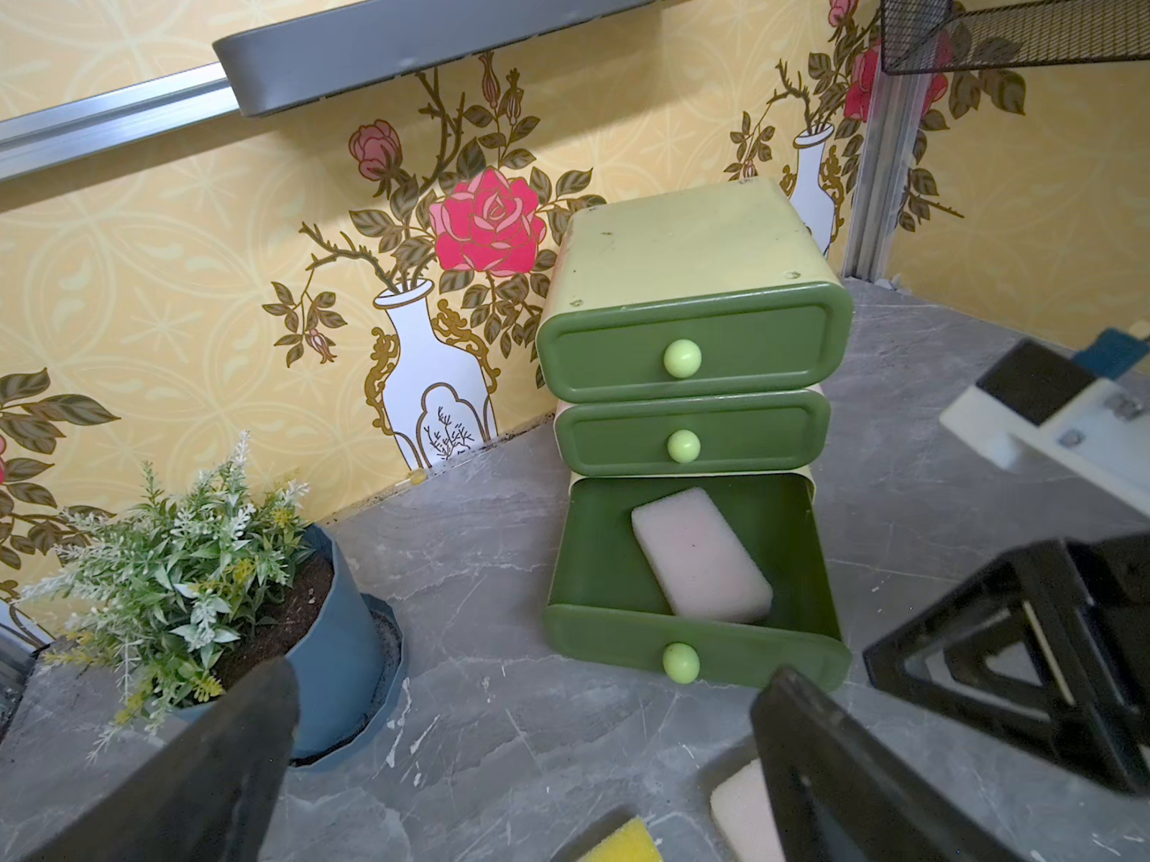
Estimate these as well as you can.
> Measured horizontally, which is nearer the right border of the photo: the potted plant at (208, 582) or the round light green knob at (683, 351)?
the round light green knob
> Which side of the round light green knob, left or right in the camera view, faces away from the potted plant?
right
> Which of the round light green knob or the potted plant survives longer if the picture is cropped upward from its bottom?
the round light green knob
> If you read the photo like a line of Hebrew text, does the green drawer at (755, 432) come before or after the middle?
before
